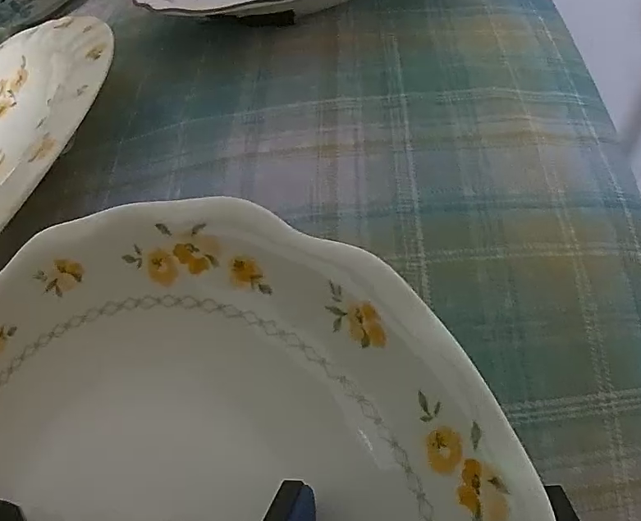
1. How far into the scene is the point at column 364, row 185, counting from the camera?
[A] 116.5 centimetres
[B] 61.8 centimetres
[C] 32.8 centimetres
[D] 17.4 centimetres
[D] 17.4 centimetres
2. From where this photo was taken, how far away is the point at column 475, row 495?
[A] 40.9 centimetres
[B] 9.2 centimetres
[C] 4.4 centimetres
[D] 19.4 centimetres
[B] 9.2 centimetres
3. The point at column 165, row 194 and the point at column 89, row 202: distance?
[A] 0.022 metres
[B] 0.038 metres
[B] 0.038 metres
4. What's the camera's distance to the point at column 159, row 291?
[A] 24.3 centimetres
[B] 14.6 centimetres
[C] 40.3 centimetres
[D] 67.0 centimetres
[B] 14.6 centimetres
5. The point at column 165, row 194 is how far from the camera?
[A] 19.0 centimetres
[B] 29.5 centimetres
[A] 19.0 centimetres
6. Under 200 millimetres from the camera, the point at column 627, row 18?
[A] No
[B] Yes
[A] No
